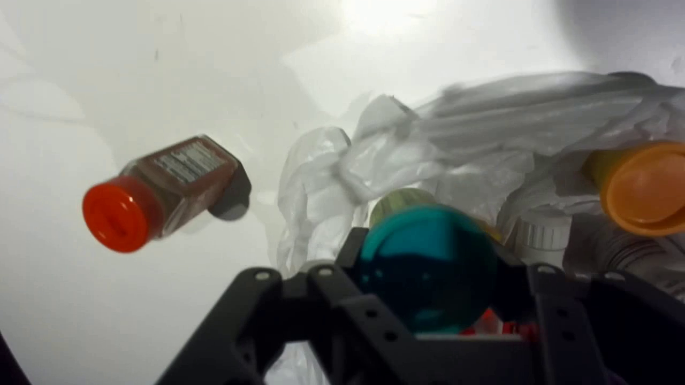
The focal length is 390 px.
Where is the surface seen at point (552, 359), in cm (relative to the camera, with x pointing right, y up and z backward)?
(4.2, -3.3, -7.9)

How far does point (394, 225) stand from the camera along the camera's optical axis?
0.15 metres

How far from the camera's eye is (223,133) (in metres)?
0.32

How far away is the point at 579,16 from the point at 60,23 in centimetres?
37.5

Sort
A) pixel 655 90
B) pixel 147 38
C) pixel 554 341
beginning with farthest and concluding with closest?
pixel 147 38 > pixel 655 90 > pixel 554 341

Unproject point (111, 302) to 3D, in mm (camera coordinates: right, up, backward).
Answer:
(-252, -117, -426)

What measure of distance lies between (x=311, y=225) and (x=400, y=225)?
11.4 cm

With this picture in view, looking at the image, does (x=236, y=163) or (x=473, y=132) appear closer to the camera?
(x=473, y=132)

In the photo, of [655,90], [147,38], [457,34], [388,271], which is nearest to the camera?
[388,271]

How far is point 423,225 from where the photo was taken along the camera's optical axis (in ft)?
0.49

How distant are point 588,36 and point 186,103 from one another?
0.929 feet

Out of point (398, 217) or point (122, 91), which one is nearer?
point (398, 217)

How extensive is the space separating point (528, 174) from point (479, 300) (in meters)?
0.15

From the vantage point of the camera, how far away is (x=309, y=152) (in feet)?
0.89

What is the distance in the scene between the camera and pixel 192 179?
0.838ft

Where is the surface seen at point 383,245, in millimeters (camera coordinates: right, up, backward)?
(15, -19, -149)

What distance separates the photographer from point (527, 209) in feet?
0.90

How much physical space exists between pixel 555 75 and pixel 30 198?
47.8 cm

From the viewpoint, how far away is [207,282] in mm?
382

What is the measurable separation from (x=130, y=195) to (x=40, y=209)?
0.848 feet

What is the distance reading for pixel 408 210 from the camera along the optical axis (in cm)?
15.2

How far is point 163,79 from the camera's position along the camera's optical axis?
1.020ft

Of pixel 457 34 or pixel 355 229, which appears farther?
pixel 457 34
